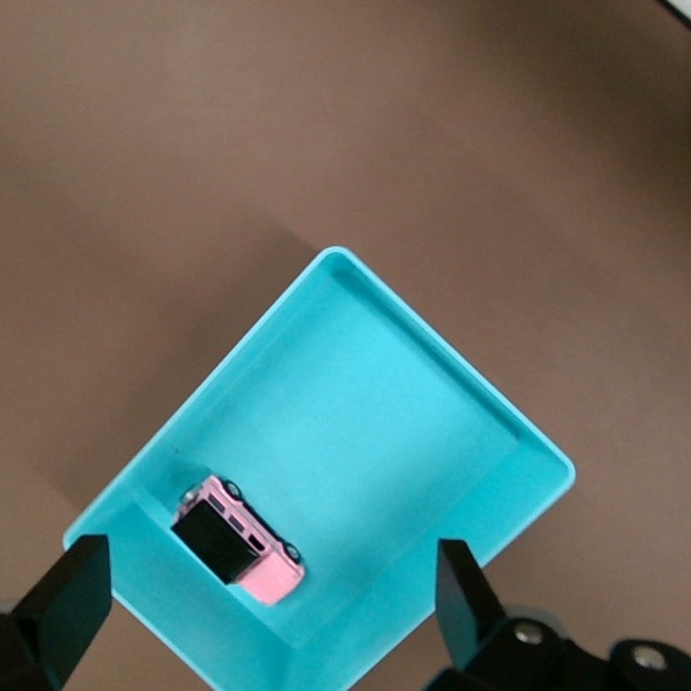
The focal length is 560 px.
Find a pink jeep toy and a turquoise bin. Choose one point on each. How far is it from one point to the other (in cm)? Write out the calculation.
Pink jeep toy: at (226, 533), depth ≈ 46.9 cm
Turquoise bin: at (363, 438), depth ≈ 50.1 cm
Difference in the image plane ≈ 14.0 cm
Depth difference = 50.1 - 46.9 = 3.2 cm
Total distance = √(difference in the image plane² + depth difference²) = √(14.0² + 3.2²) = 14.4 cm
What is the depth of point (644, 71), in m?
0.449
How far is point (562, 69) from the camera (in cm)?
45.5
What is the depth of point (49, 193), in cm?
50.6
